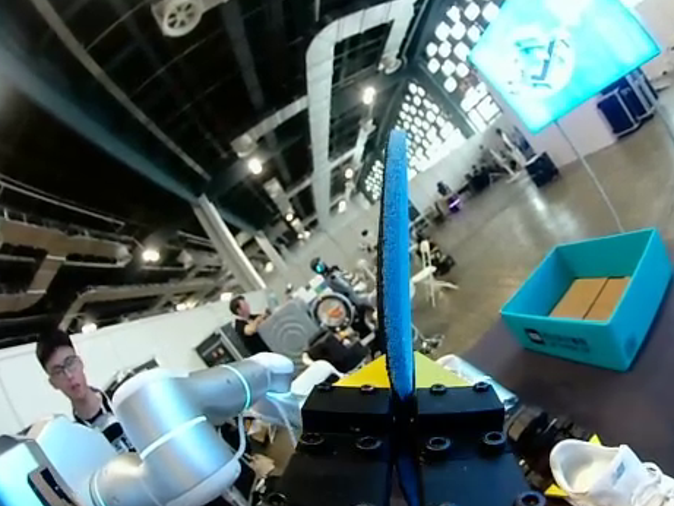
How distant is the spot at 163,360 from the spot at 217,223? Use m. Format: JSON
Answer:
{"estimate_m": 3.65}
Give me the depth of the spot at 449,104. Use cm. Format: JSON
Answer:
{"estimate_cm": 661}
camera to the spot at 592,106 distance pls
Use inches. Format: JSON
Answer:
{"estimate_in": 135}
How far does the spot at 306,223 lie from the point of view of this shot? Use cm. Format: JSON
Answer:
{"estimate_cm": 766}
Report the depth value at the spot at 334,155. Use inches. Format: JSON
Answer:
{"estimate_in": 290}
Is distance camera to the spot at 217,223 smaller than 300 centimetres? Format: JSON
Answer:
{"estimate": false}
